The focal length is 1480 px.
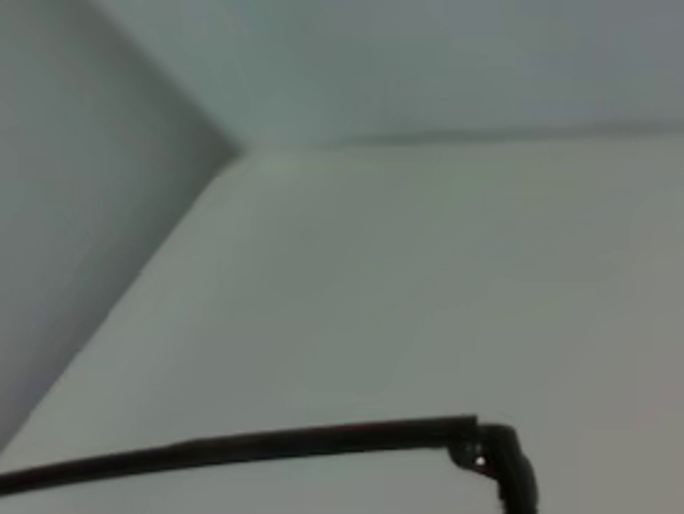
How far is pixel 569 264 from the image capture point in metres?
0.60

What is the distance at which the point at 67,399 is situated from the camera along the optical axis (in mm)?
811

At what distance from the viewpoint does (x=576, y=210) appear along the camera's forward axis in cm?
62.0

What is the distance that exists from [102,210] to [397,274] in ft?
0.74

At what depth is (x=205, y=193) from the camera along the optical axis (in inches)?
34.66

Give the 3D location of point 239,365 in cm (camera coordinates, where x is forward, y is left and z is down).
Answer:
(72.2, 4.9, 5.2)

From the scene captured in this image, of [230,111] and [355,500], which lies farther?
[230,111]

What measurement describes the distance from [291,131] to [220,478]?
0.22 metres

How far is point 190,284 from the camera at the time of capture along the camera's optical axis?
0.82m

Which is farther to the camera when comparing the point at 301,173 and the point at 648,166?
the point at 301,173

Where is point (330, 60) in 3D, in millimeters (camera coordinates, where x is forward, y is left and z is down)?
(690, 5, -91)

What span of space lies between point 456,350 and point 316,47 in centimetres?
16.8

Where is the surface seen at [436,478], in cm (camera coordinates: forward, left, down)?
(55.9, -3.4, 8.1)

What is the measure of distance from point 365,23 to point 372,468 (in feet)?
0.63

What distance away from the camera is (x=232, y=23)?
0.71m

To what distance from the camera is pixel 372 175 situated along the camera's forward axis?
2.520ft

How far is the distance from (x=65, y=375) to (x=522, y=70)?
0.34 meters

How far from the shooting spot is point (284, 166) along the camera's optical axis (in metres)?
0.85

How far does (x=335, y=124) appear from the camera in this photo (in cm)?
75.3

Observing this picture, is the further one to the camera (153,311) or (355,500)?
(153,311)

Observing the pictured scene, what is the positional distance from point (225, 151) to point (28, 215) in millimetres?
136
